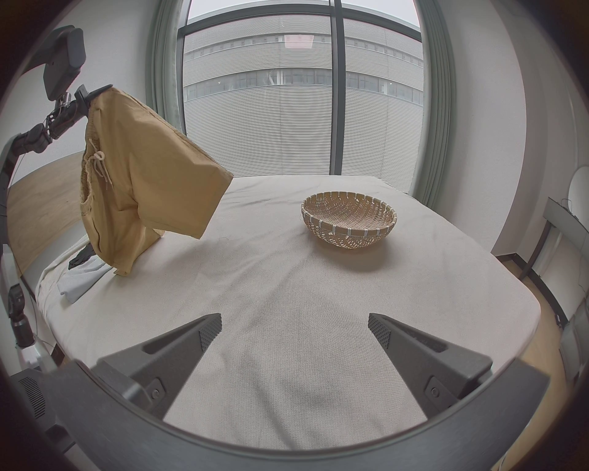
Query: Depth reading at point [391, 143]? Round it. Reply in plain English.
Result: It's about 119 cm away.
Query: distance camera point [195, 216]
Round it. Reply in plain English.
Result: 35 cm.
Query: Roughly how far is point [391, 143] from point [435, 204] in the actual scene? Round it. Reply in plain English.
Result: About 81 cm apart.
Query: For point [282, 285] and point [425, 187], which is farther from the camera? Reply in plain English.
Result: It would be point [425, 187].
